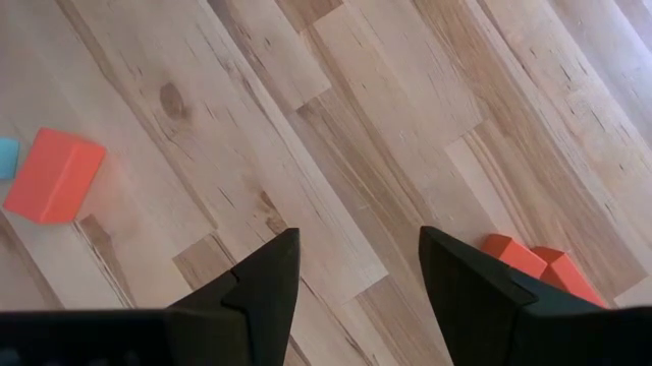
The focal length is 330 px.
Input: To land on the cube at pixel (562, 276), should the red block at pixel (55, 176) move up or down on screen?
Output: down
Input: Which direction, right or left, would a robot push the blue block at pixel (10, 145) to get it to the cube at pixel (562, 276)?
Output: right
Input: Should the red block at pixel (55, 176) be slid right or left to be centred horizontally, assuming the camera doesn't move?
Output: right
